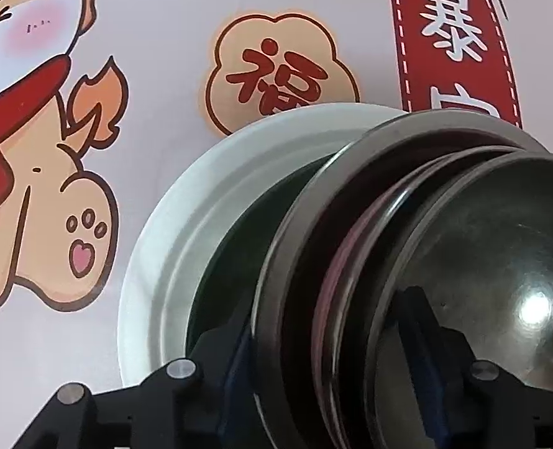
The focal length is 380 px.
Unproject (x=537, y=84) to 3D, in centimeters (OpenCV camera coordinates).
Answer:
(19.4, -10.5, 22.4)

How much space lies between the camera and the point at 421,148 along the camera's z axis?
0.361 feet

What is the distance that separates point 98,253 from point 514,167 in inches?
6.77

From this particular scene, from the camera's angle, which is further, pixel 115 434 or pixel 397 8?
pixel 397 8

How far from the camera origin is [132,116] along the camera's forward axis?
0.573 ft

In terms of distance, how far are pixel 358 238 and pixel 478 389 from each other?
0.048 meters

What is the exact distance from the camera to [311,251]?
0.101 metres

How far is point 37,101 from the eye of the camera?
0.166 m

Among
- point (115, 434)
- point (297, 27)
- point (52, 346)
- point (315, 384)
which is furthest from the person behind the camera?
point (297, 27)

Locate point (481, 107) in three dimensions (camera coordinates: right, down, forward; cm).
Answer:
(13.0, -7.5, 21.0)

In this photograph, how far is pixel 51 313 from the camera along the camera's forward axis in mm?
159

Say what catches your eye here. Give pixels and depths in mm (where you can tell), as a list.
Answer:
- tablecloth (207, 40): 185 mm
- pink bowl (338, 278): 96 mm
- dark green bowl (219, 252)
- wide steel dish (283, 252): 102 mm
- white plate (158, 252): 153 mm
- steel bowl (519, 252): 115 mm

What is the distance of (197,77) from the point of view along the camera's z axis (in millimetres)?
182

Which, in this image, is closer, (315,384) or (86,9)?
(315,384)

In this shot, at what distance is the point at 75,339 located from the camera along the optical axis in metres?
0.159

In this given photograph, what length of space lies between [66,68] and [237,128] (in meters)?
0.102

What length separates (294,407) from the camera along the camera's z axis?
0.323 ft

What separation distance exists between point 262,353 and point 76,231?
116 millimetres
